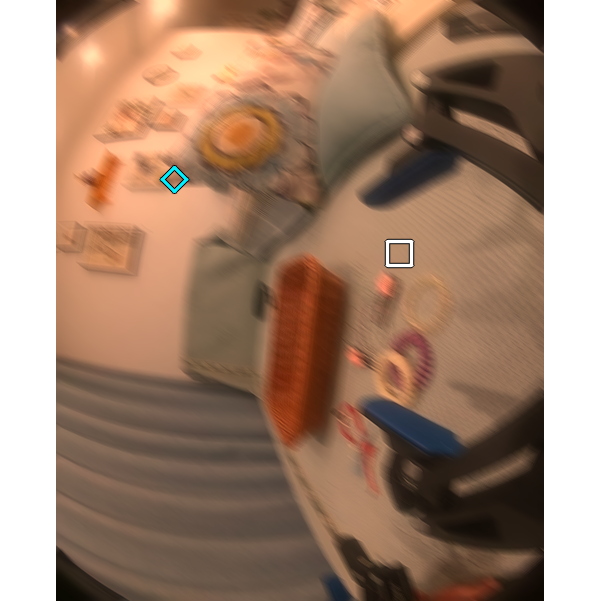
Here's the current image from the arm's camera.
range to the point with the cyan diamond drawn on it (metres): 0.421
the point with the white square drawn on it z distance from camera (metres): 0.229
